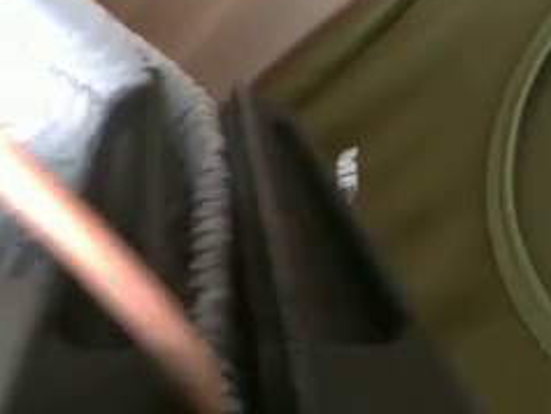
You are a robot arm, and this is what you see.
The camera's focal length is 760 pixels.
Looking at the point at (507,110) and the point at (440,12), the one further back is the point at (440,12).
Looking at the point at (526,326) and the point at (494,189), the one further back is the point at (494,189).
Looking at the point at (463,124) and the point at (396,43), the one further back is the point at (396,43).
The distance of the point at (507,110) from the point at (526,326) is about 0.127 meters.
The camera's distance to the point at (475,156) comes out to 0.413 meters.
